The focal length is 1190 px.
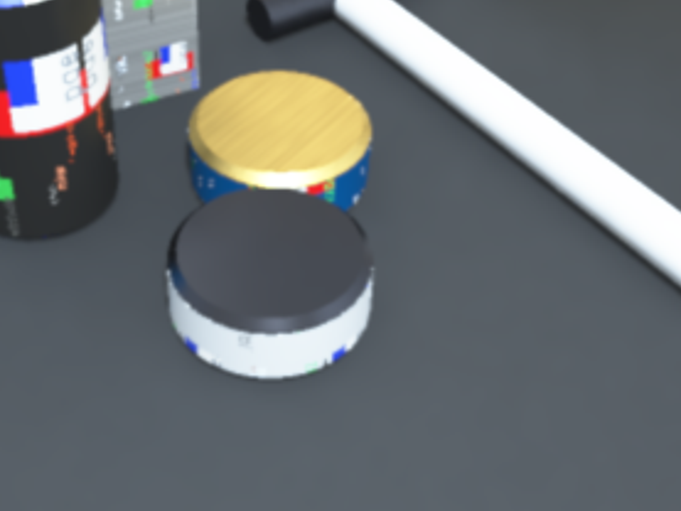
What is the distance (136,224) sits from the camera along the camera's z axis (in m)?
0.54

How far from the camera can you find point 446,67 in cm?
60.4

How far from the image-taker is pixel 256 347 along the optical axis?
46.5 centimetres

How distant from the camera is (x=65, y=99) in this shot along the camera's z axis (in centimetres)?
48.2

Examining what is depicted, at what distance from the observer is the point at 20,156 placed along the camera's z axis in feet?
1.61

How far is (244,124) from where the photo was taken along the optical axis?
1.785 feet

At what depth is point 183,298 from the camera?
1.541ft
